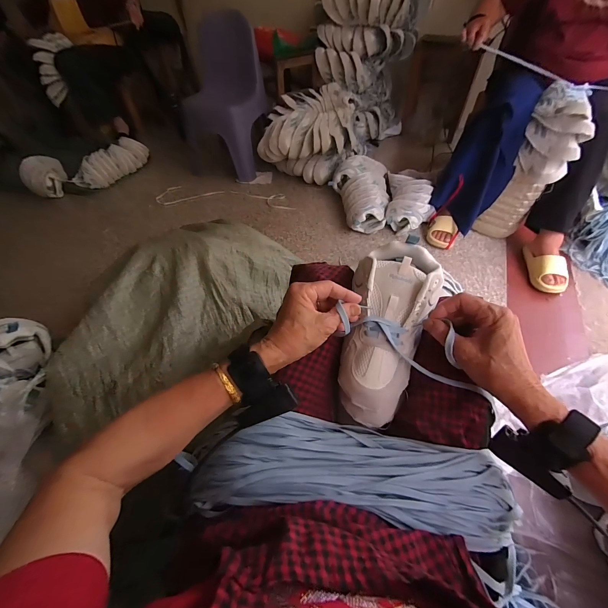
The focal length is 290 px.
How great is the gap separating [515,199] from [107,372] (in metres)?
1.32

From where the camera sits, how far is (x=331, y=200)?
136.2 centimetres

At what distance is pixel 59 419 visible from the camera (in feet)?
1.78

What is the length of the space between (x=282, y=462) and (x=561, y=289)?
1.09 m

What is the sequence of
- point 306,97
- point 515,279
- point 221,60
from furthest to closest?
point 306,97 > point 221,60 > point 515,279

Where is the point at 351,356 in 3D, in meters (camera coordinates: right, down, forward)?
(0.064, 0.070, 0.390)

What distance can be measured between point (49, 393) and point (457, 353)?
0.71m

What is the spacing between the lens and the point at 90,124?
169.8 centimetres

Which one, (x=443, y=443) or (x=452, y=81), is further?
(x=452, y=81)

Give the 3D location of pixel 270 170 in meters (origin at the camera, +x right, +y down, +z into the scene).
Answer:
(-0.180, -0.713, 1.545)

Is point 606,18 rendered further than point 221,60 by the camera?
No

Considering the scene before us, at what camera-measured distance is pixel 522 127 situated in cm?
89.8

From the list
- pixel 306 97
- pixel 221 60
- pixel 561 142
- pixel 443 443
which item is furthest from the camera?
pixel 306 97

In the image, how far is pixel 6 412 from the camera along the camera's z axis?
1.663 feet

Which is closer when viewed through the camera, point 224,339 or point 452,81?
point 224,339

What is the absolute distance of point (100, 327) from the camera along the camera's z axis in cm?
60.8

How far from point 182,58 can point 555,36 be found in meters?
1.83

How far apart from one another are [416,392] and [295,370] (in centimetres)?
16.0

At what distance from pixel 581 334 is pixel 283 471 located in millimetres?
1032

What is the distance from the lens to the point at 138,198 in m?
1.46

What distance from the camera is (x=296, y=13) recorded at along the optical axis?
6.394 feet

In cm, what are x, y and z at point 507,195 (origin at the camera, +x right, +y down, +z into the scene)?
(71.4, -38.3, 102.0)

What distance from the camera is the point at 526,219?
107.9cm
